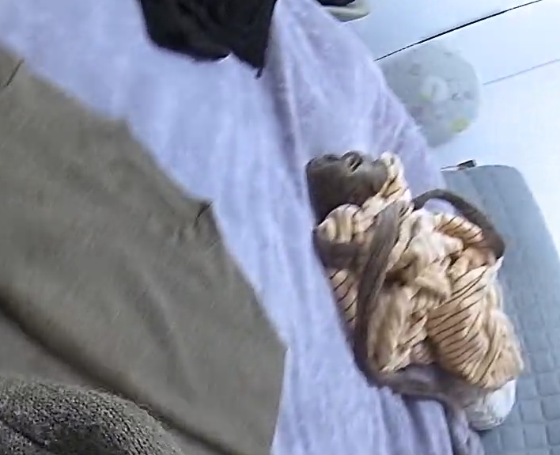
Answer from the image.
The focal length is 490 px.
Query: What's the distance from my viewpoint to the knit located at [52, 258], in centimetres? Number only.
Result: 30.4
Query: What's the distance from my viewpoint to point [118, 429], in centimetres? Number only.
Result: 8.4
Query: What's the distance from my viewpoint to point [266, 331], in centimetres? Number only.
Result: 53.8
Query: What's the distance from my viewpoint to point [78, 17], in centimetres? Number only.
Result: 44.7
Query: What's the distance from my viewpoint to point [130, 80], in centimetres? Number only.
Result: 48.7
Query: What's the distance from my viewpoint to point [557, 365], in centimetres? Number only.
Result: 126.8
